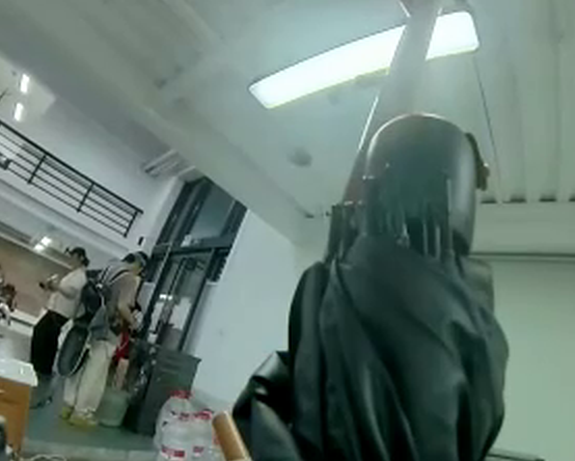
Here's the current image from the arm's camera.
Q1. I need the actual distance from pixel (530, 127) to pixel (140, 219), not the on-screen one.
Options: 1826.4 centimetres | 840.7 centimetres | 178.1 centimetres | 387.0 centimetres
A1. 840.7 centimetres

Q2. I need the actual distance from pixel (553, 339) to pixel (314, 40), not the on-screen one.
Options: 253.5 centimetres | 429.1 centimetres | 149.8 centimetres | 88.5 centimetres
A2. 253.5 centimetres

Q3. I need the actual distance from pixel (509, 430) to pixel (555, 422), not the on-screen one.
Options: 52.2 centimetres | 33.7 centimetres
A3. 33.7 centimetres

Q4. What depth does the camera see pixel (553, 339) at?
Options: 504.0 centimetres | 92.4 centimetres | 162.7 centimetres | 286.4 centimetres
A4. 162.7 centimetres

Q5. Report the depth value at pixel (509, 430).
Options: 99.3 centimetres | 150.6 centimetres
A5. 150.6 centimetres

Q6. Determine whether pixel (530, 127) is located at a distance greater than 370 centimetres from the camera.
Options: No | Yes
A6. No

